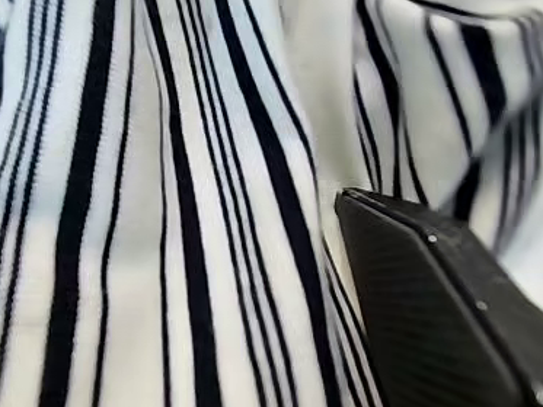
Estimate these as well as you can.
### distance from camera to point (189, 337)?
The camera is 7.2 cm from point (189, 337).

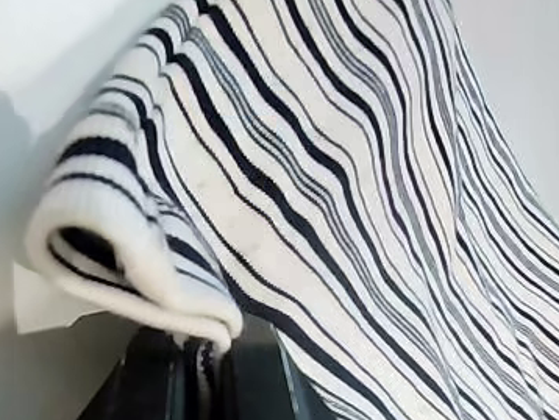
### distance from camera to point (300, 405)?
The camera is 6.4 cm from point (300, 405).

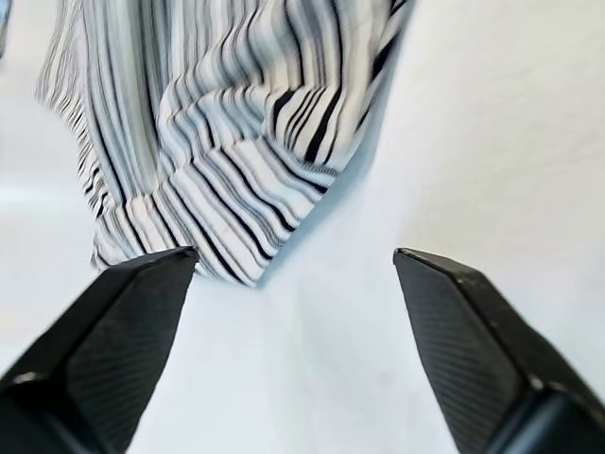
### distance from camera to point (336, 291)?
The camera is 13.2 cm from point (336, 291).

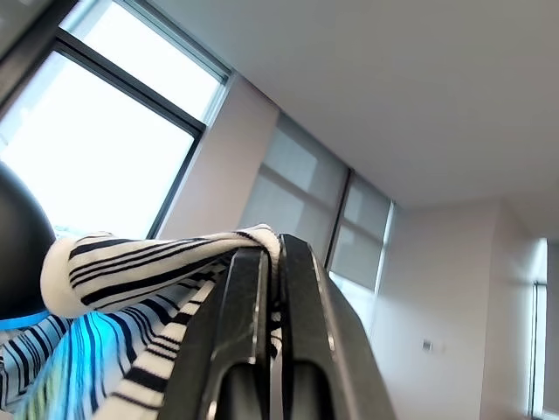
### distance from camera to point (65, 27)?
The camera is 138.8 cm from point (65, 27).

